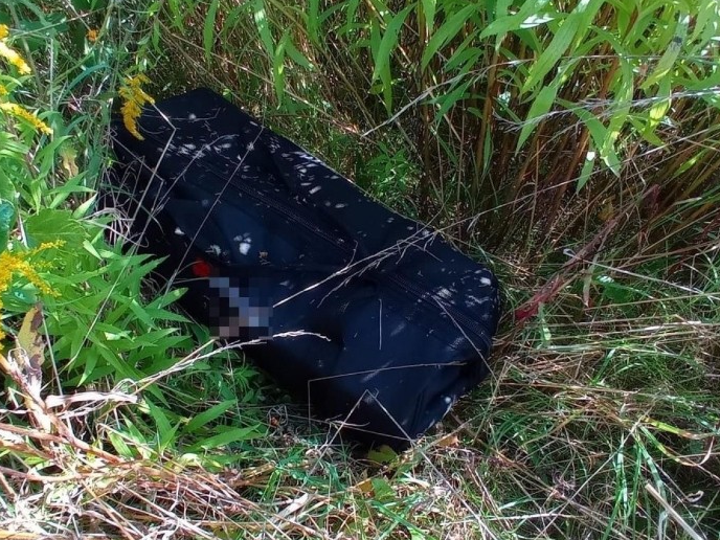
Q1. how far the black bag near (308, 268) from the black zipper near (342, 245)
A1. approx 0.069m

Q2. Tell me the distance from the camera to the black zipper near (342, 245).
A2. Depth: 1.222m.

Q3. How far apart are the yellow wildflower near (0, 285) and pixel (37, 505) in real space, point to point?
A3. Best guess: 0.312m.

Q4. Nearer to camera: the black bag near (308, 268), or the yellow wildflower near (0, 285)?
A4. The closer one is the yellow wildflower.

